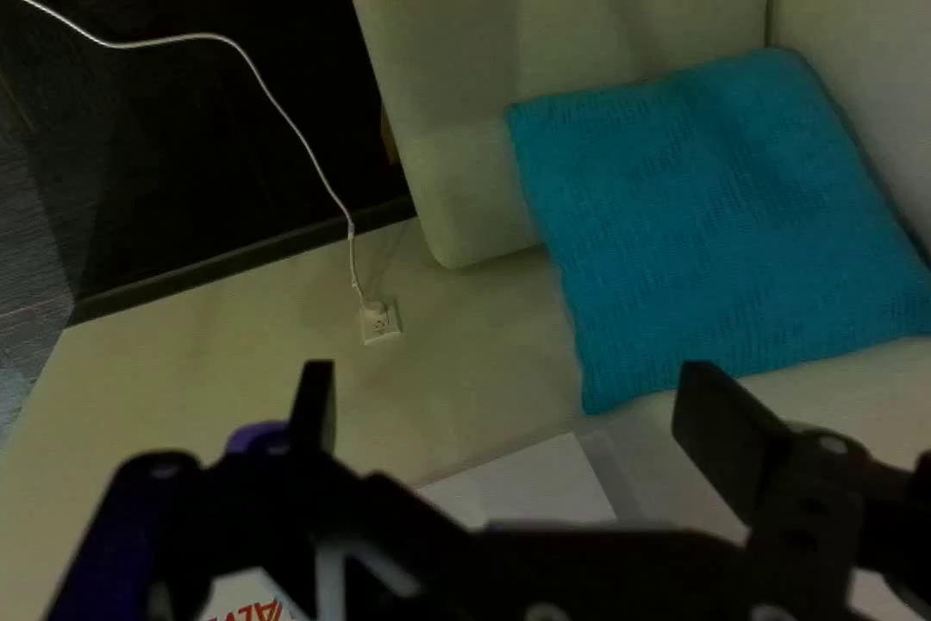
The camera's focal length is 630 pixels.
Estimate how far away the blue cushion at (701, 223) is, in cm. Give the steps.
Real size: about 44.5 cm
Edges: (553, 259), (872, 182)
Size in pixels = sqrt((872 - 553)^2 + (259 - 182)^2) = 328 px
Depth = focal length * real size / size in pixels = 630 * 44.5 / 328 = 85.5 cm
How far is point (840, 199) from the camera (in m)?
0.862
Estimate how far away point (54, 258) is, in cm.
141.0
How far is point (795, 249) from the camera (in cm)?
83.9
